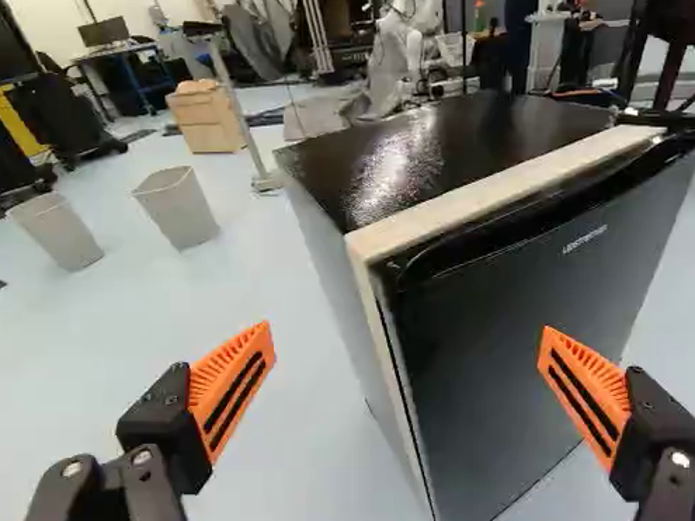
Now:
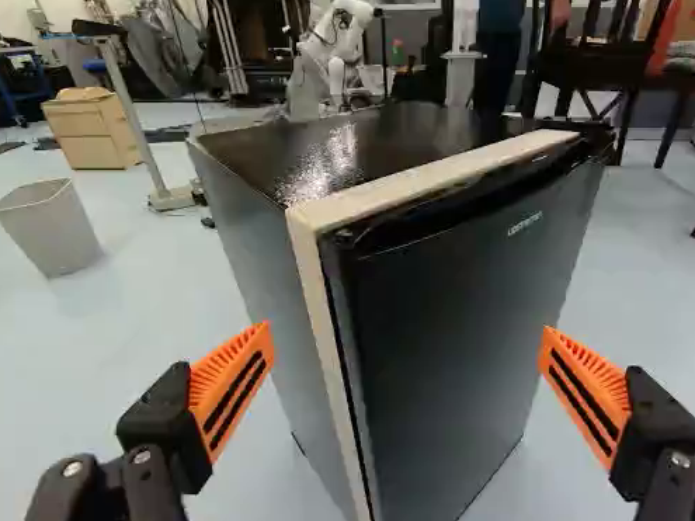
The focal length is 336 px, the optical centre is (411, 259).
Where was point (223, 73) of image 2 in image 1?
[312, 54]
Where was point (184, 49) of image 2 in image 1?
[277, 34]
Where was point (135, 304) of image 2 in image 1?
[242, 274]
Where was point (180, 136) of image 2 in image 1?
[276, 120]
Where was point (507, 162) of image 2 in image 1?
[571, 174]
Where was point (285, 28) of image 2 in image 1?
[366, 5]
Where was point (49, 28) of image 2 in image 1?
[167, 23]
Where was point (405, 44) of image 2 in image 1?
[487, 5]
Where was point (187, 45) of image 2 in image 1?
[280, 29]
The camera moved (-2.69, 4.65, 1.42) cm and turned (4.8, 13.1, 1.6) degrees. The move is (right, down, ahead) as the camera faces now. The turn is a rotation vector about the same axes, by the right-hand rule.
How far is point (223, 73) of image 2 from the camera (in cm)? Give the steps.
Same point in image 1: (312, 54)
Lens distortion: small
With the camera's turn undone = (312, 54) rotated by (-4.8, -13.1, -1.6) degrees = (222, 77)
Shift in y = 77 - 73 = 4 px, too small to triangulate
Depth by eye ≈ 514.7 cm
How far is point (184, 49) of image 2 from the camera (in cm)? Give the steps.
Same point in image 1: (277, 34)
Lens distortion: small
With the camera's turn undone = (277, 34) rotated by (-4.8, -13.1, -1.6) degrees = (181, 52)
Shift in x = 181 - 184 = -3 px, too small to triangulate
Depth by eye ≈ 577.5 cm
